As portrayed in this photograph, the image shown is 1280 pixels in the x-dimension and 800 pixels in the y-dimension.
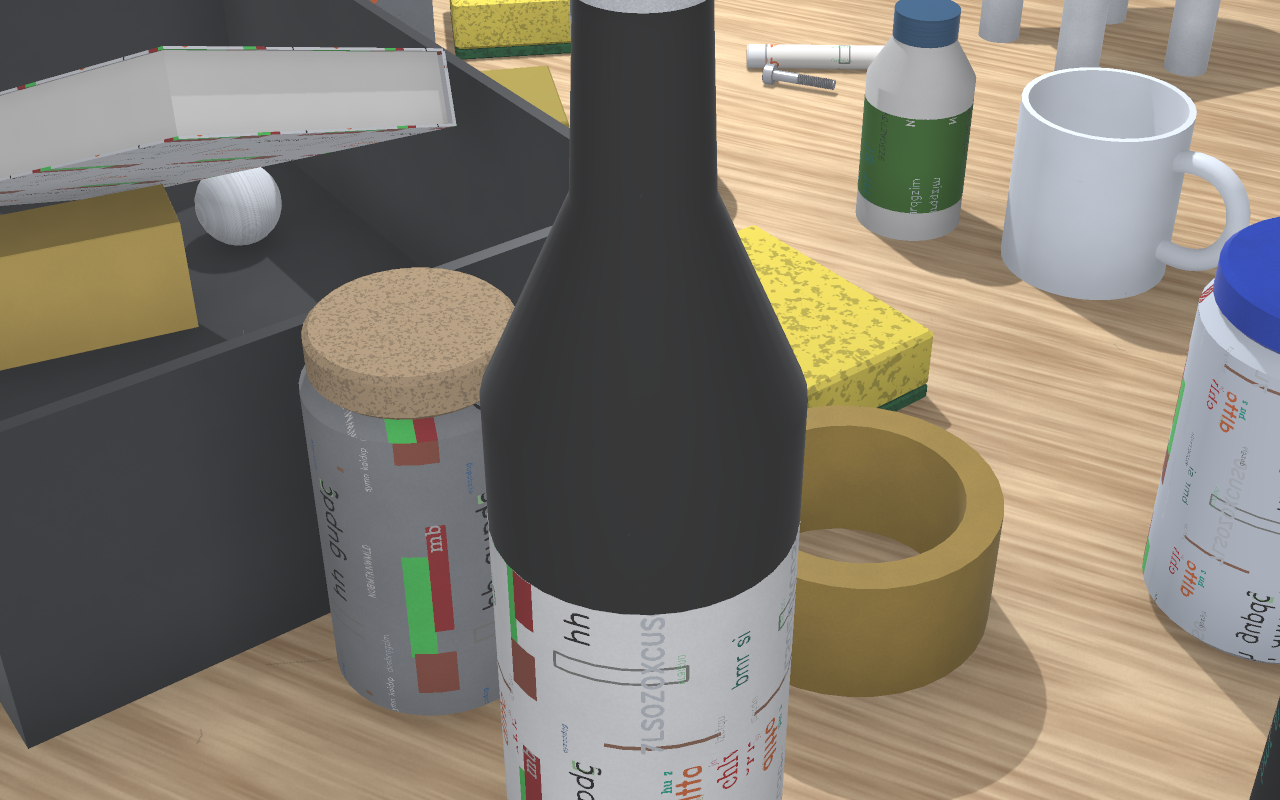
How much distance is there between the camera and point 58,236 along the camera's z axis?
2.354 ft

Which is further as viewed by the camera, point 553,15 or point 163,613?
point 553,15

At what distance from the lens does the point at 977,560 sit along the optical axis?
1.843 feet

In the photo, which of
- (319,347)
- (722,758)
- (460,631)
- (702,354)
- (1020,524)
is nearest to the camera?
(702,354)

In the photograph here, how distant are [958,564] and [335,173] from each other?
0.416m

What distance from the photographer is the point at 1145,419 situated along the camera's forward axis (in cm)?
70.5

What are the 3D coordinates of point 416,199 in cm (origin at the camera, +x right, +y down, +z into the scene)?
(-10.1, -9.1, 77.8)

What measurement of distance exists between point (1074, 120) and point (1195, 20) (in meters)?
0.198

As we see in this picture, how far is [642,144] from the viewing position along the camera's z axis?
1.134 feet

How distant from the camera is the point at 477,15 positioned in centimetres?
98.1

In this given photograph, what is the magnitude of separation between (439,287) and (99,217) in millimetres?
266

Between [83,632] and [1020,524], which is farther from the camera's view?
[1020,524]

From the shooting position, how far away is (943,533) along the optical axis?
618 millimetres

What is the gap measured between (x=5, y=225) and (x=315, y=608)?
0.800ft

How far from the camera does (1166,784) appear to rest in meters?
0.544

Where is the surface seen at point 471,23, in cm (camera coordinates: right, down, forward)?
(-9.6, -21.5, 98.4)

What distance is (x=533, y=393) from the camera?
373 millimetres
